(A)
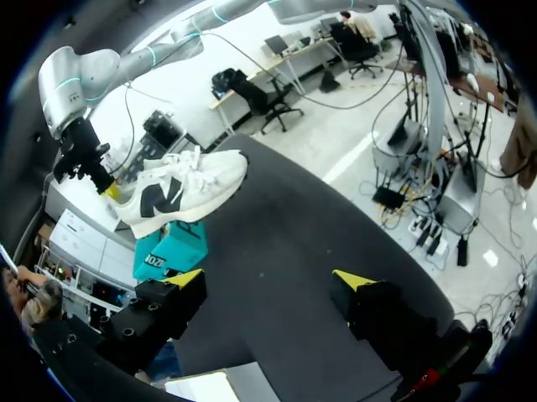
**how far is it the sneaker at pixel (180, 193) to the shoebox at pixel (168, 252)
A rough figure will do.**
1 ft.

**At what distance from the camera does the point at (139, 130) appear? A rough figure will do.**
7 ft.

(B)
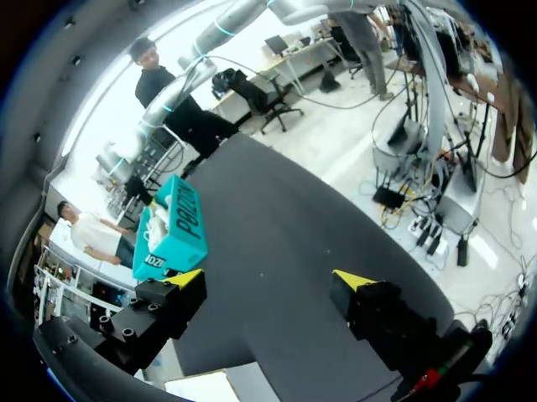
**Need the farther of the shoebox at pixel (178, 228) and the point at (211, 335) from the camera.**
The shoebox at pixel (178, 228).

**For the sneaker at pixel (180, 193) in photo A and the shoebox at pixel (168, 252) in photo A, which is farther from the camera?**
The shoebox.

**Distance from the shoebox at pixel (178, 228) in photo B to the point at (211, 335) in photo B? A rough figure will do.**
1 ft.

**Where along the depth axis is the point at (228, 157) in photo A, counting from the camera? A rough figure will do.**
1 ft.

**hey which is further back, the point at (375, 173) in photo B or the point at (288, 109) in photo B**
The point at (288, 109) in photo B.

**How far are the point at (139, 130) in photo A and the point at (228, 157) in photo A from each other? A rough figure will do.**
11 ft.

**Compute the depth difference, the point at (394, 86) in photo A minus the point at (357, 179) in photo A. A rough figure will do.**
1 ft.

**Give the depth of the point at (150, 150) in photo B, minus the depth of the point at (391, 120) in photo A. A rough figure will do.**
3 ft.

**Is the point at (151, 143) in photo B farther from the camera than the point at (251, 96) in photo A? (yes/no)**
Yes.

